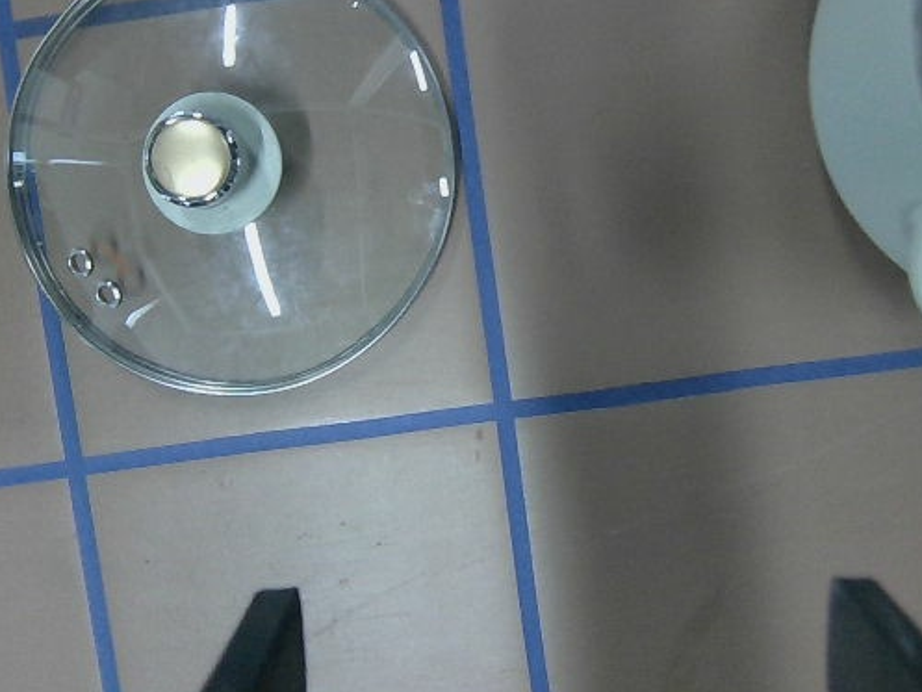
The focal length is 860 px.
How much farther forward along the gripper's axis is the lid near (234, 143) than the fingertips? -> 25.5cm
Is the lid near (234, 143) on the gripper's right or left side? -> left
In the wrist camera, up or down from the end effector centerline, how far is the lid near (234, 143)? -> 10.3cm up
